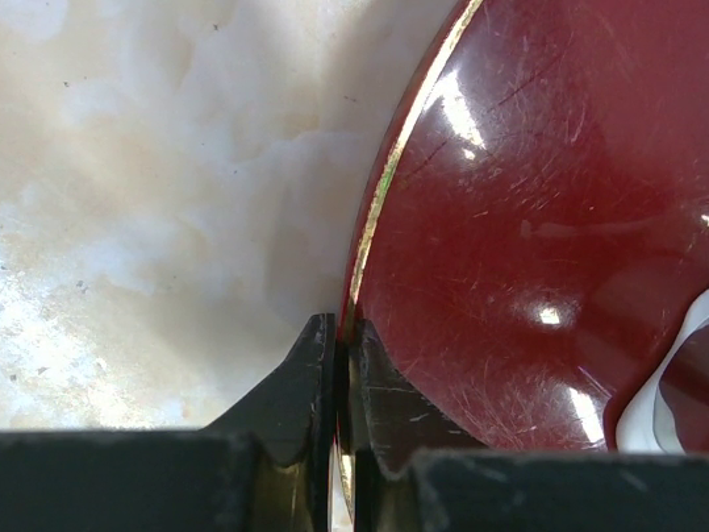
Measure the straight-line distance from the plate at pixel (614, 116) to pixel (299, 203). Round it. Write numbers in words.
Three inches

what depth is the plate at pixel (614, 116) at
Round it. Write numbers in words.
Six inches

depth of pixel (122, 32)
Round it. Write numbers in words.
Four inches

